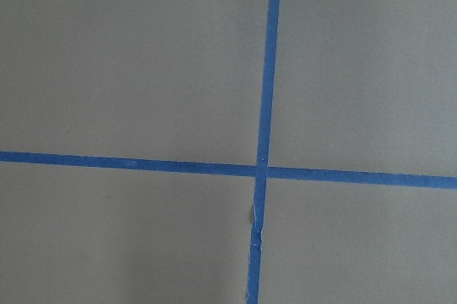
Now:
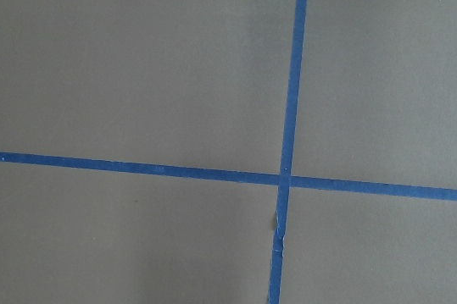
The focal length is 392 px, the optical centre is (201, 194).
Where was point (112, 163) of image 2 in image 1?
[82, 157]
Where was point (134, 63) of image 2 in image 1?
[102, 52]
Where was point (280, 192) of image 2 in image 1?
[257, 184]
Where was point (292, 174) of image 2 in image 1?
[269, 164]
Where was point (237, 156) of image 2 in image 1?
[212, 147]
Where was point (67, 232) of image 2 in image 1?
[37, 231]
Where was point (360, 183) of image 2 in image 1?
[340, 172]
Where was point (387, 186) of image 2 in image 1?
[367, 175]
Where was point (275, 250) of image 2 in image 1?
[253, 244]
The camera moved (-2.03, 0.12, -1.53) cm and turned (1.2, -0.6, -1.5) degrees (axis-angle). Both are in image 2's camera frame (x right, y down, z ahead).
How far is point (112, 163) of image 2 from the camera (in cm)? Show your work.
Same point in image 1: (82, 157)
Lens distortion: small
Without the rotation = (82, 157) rotated by (-1.2, 0.6, 1.5) degrees = (88, 162)
Parallax in x = 88 - 112 = -24 px
Pixels from centre = 88 - 201 = -113 px
Depth = (focal length * move right - pixels from centre * move ahead) / parallax = (392 * (-2.03) - (-113) * (-1.53)) / (-24) = (-795.76 - 172.89) / (-24) = -968.65 / (-24) = 40.4 cm
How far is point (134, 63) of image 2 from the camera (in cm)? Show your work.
Same point in image 1: (102, 52)
Lens distortion: small
Without the rotation = (102, 52) rotated by (-1.2, 0.6, 1.5) degrees = (111, 59)
Parallax in x = 111 - 134 = -23 px
Pixels from centre = 111 - 201 = -90 px
Depth = (focal length * move right - pixels from centre * move ahead) / parallax = (392 * (-2.03) - (-90) * (-1.53)) / (-23) = (-795.76 - 137.7) / (-23) = -933.46 / (-23) = 40.6 cm
